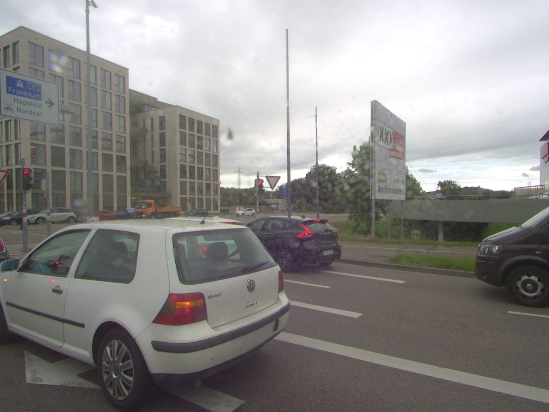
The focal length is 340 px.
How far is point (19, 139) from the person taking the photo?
51007 mm

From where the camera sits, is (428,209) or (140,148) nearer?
(428,209)

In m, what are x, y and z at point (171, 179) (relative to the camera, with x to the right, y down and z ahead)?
(-22.74, -5.58, 75.80)

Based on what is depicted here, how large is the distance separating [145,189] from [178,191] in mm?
6925

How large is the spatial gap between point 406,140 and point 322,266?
12017 millimetres

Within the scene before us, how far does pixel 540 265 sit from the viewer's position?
5.66m

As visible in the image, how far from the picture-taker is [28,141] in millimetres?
50148

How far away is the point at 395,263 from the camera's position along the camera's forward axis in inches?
375

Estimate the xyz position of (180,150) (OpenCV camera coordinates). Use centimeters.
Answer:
(-2066, -1168, 7540)

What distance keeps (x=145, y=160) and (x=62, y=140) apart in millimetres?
24480

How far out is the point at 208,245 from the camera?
3.11 metres

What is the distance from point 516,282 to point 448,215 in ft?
55.1

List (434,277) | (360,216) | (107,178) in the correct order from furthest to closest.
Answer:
(107,178) → (360,216) → (434,277)

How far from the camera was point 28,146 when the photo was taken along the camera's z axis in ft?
165

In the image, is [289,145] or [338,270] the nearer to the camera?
[338,270]

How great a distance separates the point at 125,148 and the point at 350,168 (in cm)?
4748

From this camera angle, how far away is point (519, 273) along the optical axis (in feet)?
18.3

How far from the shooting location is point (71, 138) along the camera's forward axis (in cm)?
5564

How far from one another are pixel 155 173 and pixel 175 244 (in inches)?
2979

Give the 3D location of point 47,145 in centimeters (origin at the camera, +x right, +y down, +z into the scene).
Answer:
(-3430, -877, 5238)

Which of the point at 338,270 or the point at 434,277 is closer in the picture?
the point at 434,277

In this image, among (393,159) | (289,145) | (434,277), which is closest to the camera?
(434,277)

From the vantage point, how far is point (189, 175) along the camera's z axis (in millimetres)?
77803
